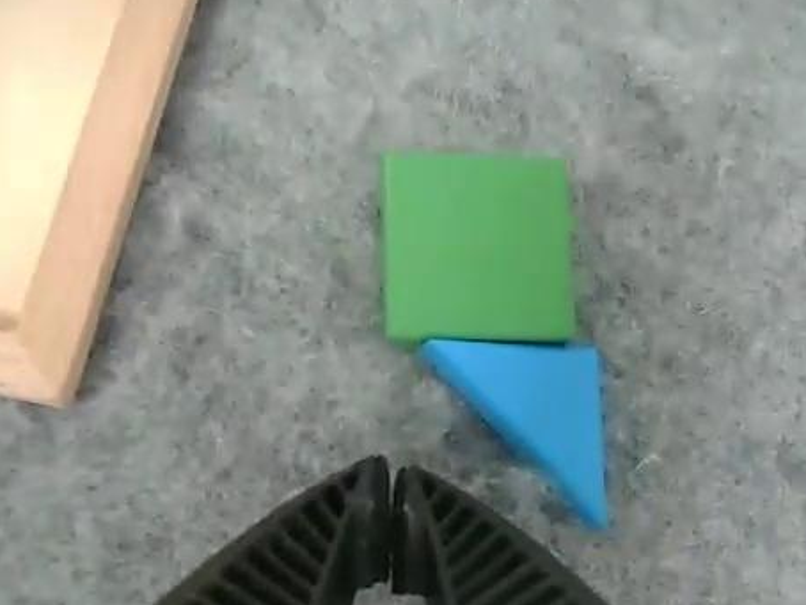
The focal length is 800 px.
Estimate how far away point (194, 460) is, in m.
0.14
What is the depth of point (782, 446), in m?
0.17
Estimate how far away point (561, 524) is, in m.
0.16
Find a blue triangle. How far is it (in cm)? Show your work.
Pixel: (535, 408)
Edge pixels: (505, 443), (595, 352)
Apparent size = sqrt((595 - 505)^2 + (443 - 352)^2) = 128 px
Physical size: about 2.5 cm
Distance from the camera = focal length * physical size / apparent size = 800 * 2.5 / 128 = 15.6 cm
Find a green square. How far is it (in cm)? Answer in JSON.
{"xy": [480, 249], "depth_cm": 15.0}
